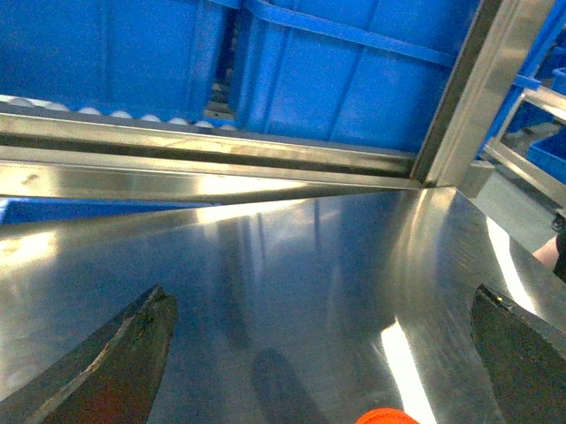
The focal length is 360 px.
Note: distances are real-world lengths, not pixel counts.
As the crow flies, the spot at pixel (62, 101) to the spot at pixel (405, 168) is 48.5 cm.
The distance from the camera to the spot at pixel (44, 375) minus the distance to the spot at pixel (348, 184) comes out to -44.6 cm.
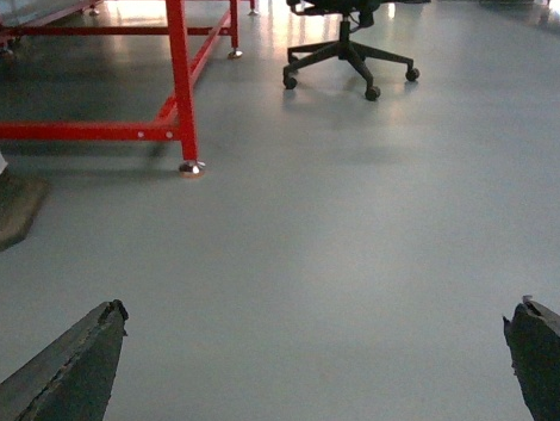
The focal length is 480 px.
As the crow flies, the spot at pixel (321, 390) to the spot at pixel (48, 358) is 75.9 cm.
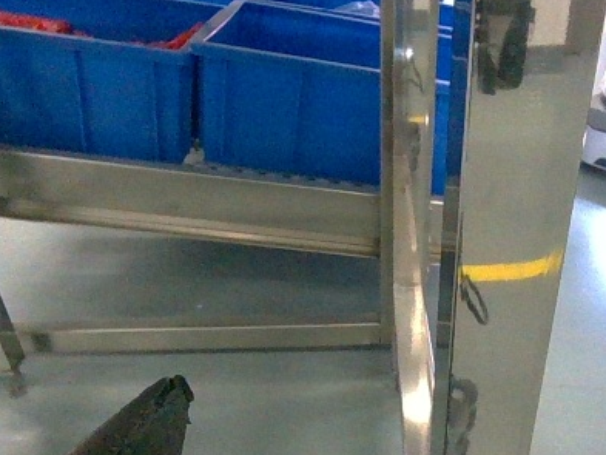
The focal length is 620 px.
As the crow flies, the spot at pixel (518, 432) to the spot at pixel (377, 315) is 69.2 cm.
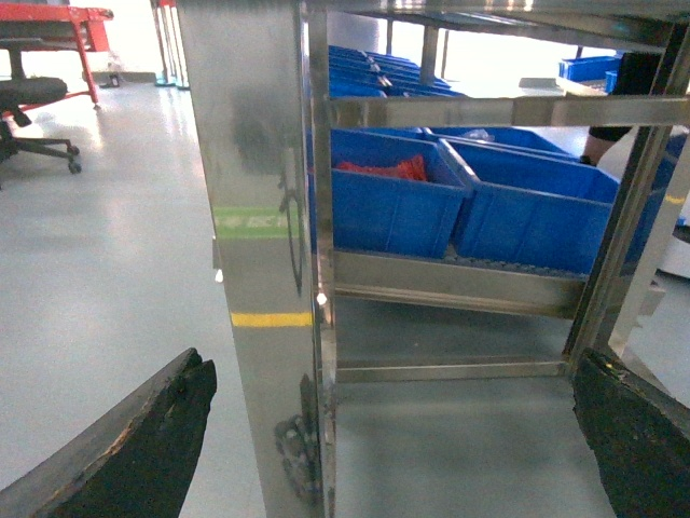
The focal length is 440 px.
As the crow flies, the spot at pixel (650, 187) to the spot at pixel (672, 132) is 9.0 cm.
